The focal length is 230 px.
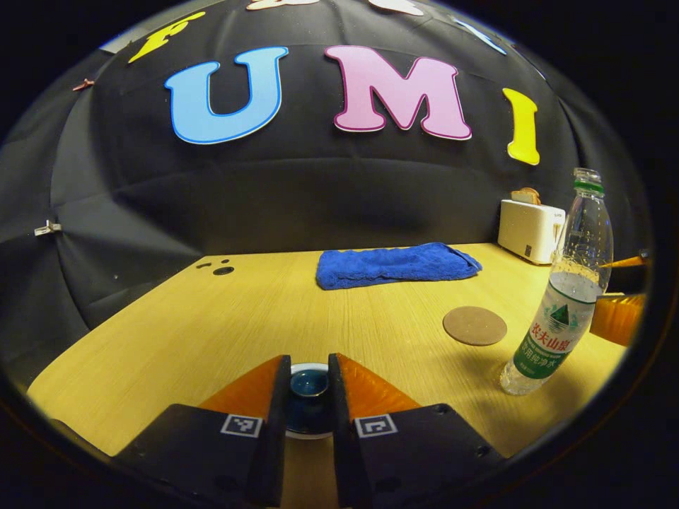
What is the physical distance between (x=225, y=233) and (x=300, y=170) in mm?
294

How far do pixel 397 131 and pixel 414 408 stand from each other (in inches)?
22.41

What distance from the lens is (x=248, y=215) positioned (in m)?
0.566

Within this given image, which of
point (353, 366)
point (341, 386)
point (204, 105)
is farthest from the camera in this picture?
point (204, 105)

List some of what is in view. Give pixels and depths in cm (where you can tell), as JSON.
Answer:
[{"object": "wooden table", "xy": [205, 332], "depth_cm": 27.6}, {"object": "teacup lid", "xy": [309, 386]}, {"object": "round brown coaster", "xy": [474, 326], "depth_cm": 25.5}, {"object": "folded blue towel", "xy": [396, 264], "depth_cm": 47.3}]

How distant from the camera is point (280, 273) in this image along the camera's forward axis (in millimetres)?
529

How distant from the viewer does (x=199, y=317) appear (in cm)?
31.9

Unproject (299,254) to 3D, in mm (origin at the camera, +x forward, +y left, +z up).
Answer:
(649, 114, -1)

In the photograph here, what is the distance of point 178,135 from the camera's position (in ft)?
1.328

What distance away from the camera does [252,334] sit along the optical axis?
285mm

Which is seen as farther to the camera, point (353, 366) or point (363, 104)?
point (363, 104)

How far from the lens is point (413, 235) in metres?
0.611

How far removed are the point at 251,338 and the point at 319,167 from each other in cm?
43.8

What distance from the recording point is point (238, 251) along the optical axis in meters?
0.628

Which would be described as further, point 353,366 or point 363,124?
point 363,124

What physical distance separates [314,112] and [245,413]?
581mm

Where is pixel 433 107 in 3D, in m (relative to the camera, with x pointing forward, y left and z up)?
(0.413, -0.249, 0.405)

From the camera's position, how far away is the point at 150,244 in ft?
1.794
